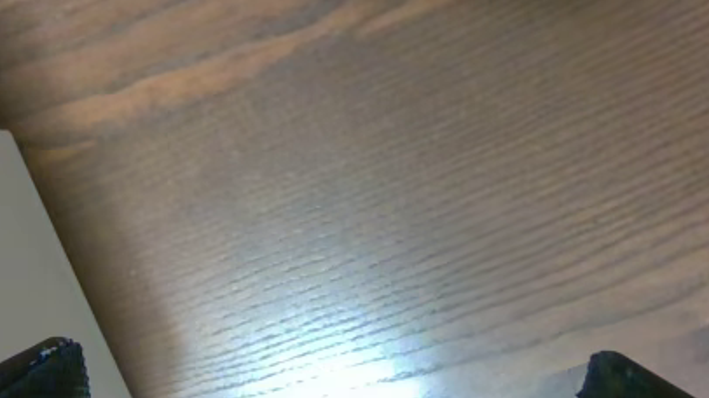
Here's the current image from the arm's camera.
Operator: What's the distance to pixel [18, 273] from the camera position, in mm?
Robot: Around 248 mm.
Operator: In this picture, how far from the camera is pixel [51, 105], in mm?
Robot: Around 272 mm.
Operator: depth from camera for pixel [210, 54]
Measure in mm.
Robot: Around 265 mm.
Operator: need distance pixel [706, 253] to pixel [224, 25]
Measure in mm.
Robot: Around 244 mm.
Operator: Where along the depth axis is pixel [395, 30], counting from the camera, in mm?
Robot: Around 258 mm.
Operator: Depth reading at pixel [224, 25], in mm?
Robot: Around 262 mm.
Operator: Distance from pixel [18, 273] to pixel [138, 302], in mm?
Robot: Around 58 mm.
